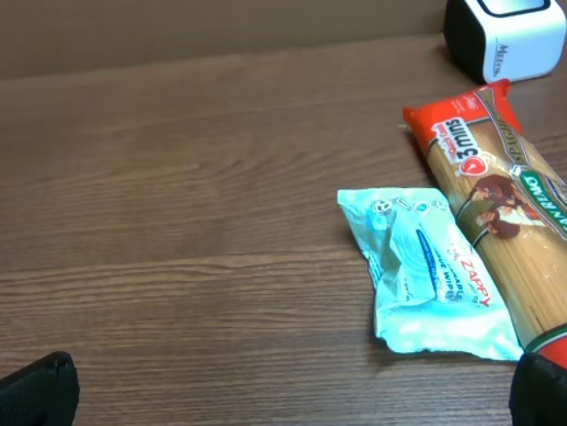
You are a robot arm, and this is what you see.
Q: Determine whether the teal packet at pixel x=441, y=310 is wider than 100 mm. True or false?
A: False
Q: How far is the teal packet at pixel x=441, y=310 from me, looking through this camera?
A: Approximately 23.5 cm
